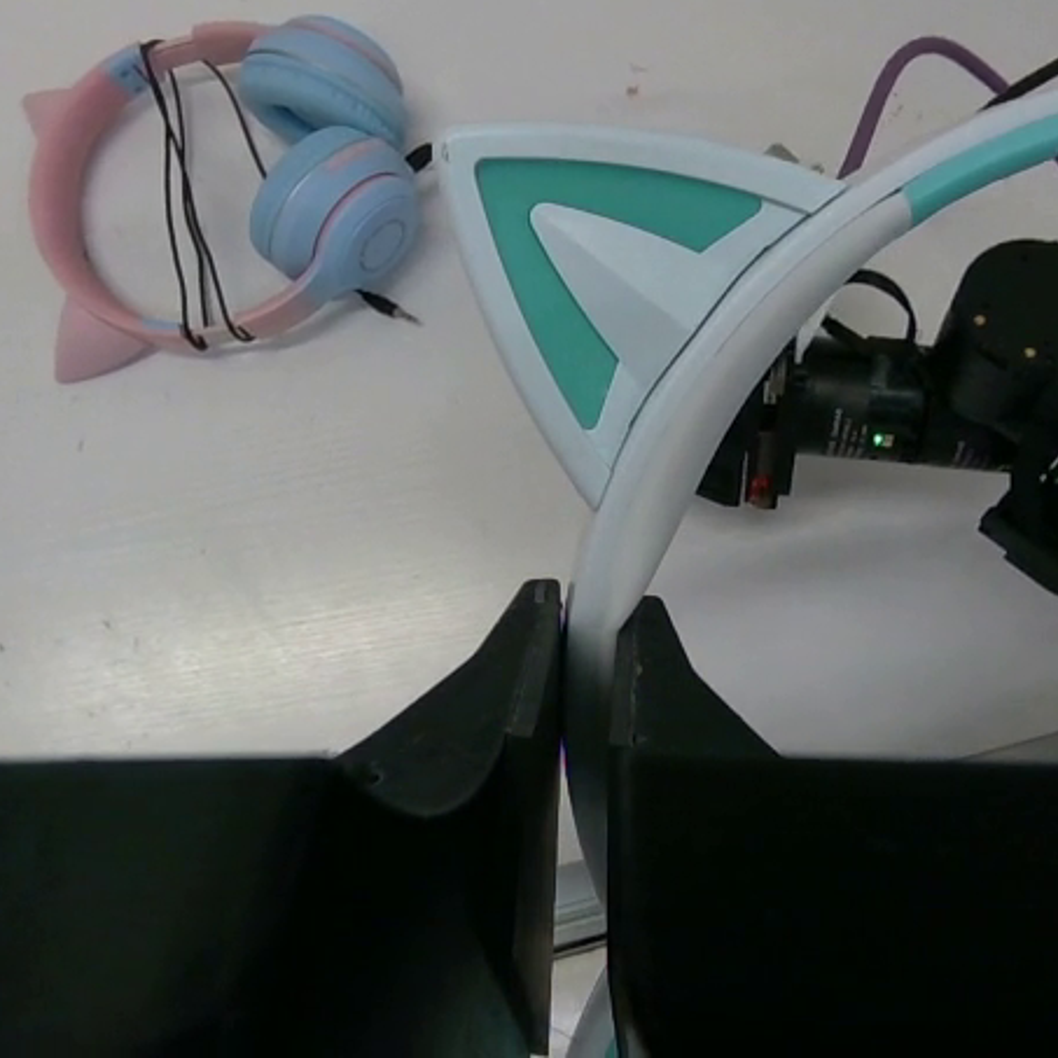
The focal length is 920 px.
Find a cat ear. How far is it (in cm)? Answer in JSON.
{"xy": [587, 253], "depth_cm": 11.4}
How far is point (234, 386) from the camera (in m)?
0.500
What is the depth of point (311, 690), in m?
0.477
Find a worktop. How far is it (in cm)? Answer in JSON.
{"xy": [164, 568], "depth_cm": 47.7}
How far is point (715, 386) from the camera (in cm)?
11.6
